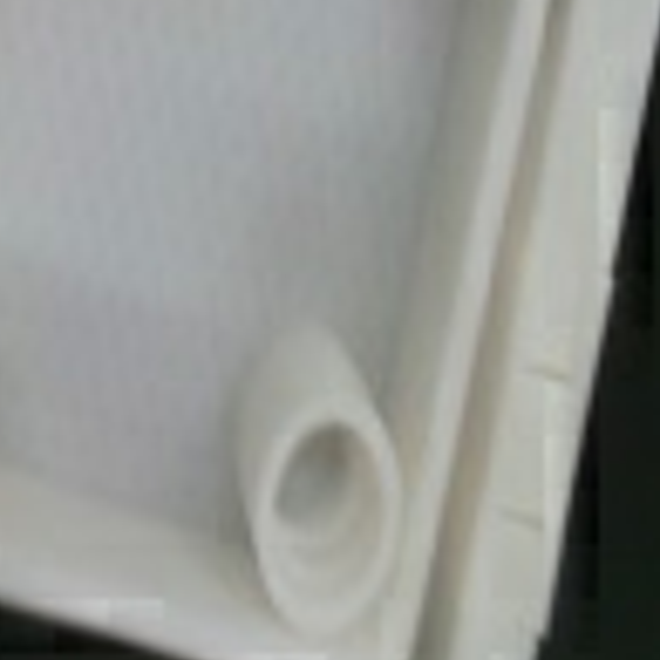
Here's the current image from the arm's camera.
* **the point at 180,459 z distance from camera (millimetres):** 259
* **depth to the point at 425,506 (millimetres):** 251
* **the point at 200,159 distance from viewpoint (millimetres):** 245
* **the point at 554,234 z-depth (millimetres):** 244
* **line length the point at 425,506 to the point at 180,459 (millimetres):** 58
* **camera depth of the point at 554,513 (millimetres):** 259
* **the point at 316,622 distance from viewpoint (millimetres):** 251
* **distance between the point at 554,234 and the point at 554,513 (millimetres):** 38
